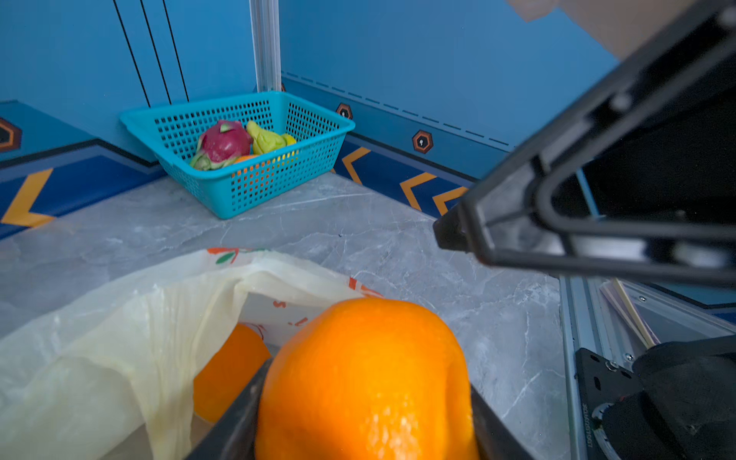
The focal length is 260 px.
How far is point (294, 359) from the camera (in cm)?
6.9
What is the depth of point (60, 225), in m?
0.379
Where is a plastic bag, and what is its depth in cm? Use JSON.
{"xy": [101, 365], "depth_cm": 11.7}
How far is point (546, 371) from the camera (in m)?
0.325
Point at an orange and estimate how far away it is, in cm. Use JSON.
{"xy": [366, 387], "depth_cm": 6.0}
